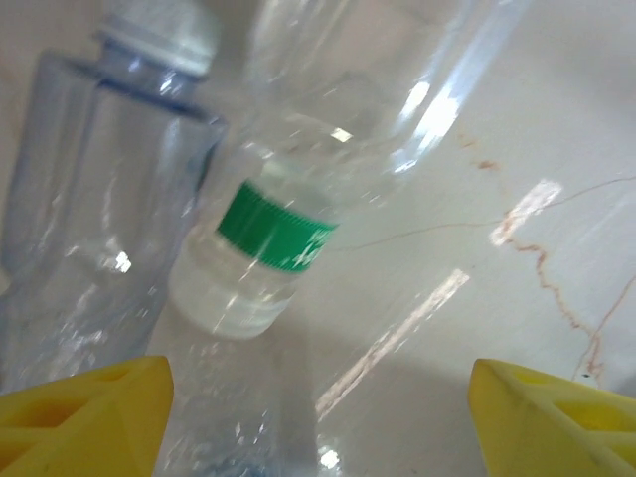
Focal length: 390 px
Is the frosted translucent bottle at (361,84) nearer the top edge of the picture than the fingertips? yes
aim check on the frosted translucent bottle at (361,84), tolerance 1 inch no
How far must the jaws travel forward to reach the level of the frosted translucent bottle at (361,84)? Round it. around 3 inches
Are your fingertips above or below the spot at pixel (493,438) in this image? above
